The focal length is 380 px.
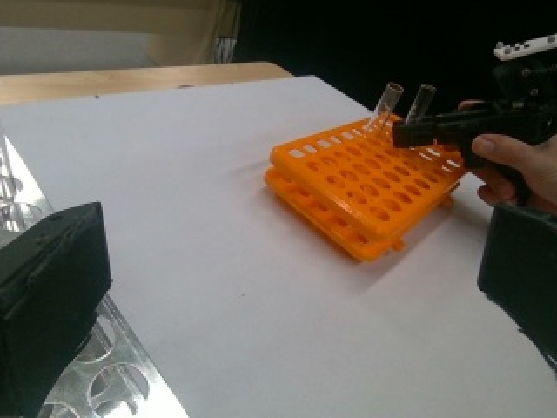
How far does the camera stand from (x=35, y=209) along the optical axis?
16.8cm

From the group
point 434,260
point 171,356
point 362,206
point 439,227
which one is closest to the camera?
point 171,356

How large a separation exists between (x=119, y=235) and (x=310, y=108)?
36.6cm

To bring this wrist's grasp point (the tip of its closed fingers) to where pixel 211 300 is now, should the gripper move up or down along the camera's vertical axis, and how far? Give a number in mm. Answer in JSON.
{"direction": "down", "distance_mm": 59}

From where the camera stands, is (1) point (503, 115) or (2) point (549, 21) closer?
(1) point (503, 115)

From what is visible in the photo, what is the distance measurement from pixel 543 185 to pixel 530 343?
140 mm

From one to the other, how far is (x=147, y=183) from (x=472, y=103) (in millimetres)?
343

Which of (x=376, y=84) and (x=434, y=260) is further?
(x=376, y=84)

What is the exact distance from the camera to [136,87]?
1.590 feet

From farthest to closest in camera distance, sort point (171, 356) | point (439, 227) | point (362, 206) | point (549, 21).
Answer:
point (549, 21), point (439, 227), point (362, 206), point (171, 356)

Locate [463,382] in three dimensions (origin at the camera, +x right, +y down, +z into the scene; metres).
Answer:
(0.128, 0.120, 0.268)

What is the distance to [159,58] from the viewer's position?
206.3cm

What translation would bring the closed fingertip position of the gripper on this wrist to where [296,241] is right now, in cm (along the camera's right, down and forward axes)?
(1.3, 2.5, 21.2)

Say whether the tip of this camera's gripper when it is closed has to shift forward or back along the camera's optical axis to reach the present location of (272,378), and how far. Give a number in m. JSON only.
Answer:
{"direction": "forward", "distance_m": 0.111}

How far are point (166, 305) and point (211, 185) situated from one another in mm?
137

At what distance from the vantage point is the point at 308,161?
1.101ft

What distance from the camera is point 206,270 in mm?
268

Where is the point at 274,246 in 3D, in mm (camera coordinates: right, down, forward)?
(-4, 31, 310)

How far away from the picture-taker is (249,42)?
4.716 ft

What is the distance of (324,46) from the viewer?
1.36 m

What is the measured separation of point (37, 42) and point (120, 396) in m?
2.27

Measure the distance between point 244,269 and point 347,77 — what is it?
3.842 ft

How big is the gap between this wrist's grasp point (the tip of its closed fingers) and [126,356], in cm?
8.0

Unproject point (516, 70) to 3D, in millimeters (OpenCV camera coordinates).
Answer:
(208, -122, 344)

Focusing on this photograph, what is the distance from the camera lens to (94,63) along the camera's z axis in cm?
192.0

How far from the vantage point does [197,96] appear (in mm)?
471

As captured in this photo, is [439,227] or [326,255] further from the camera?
[439,227]
